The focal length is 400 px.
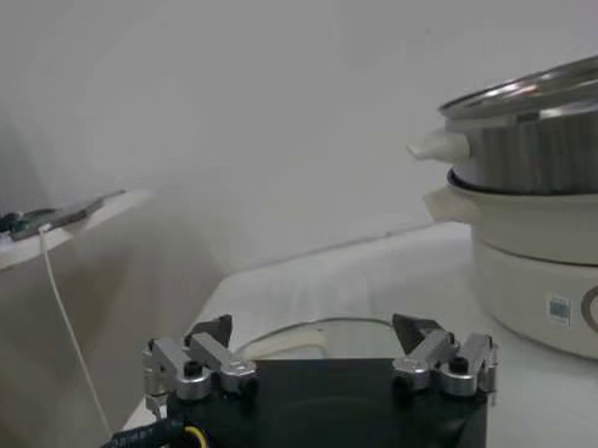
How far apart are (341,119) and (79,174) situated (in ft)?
1.699

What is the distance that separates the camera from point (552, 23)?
622mm

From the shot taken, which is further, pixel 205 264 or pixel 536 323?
pixel 205 264

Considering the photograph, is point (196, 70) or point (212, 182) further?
point (212, 182)

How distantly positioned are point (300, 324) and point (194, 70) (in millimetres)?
477

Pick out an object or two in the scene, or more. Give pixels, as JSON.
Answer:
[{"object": "cover", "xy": [301, 330]}]

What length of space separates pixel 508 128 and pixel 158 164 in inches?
24.45

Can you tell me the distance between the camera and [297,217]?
754 millimetres

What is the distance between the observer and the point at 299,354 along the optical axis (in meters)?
0.343

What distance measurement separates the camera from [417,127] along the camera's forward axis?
68.7 centimetres

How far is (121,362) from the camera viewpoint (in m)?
0.886

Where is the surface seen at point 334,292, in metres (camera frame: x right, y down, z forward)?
(0.051, 0.100, 0.580)

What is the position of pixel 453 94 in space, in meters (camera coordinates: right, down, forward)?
(0.256, -0.214, 0.666)

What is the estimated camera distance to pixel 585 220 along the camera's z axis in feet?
0.920

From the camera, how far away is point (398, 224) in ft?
2.422

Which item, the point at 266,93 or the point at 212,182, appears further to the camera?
the point at 212,182

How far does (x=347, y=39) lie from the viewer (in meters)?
0.659

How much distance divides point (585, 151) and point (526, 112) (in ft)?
0.149
